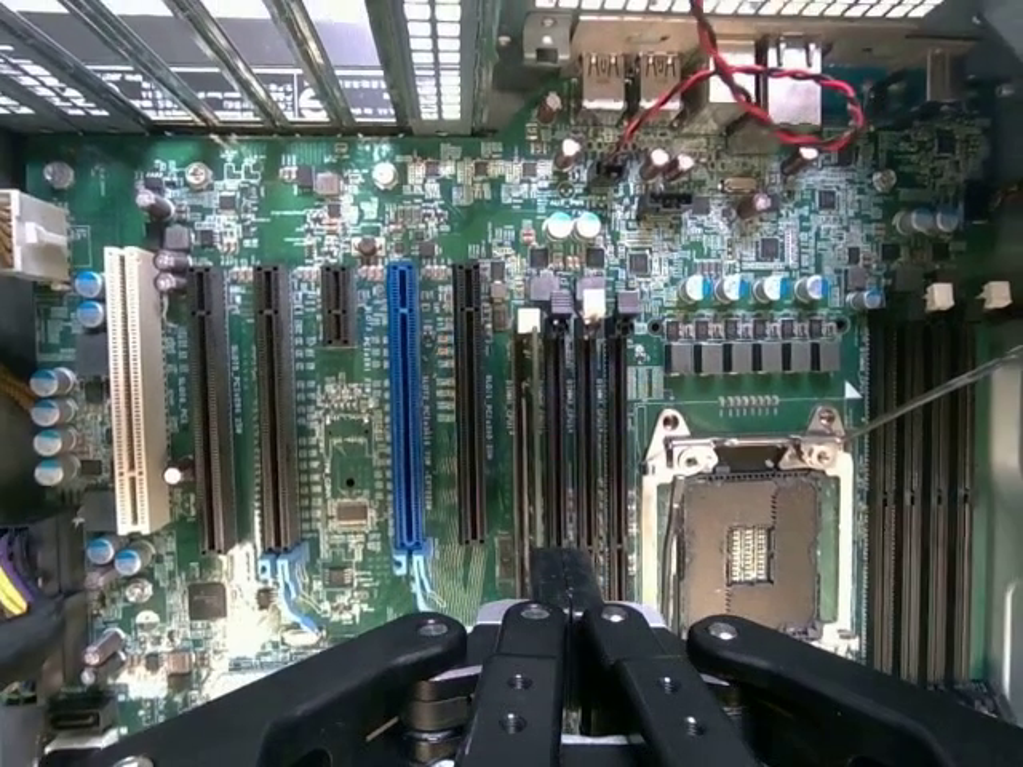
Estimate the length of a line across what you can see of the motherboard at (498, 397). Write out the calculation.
Physical size ≈ 26.8 cm
Edge pixels: (74, 435), (868, 365)
Size in the image = sqrt((868 - 74)^2 + (435 - 365)^2) = 797 px
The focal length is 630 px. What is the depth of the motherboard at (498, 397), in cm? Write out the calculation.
Depth = focal length * physical size / size in the image = 630 * 26.8 / 797 = 21.2 cm
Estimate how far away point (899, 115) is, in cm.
20.9
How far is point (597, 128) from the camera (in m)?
0.21
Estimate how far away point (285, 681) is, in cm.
9.1
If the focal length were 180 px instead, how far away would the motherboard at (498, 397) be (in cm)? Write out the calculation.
Depth = focal length * physical size / size in the image = 180 * 26.8 / 797 = 6.1 cm
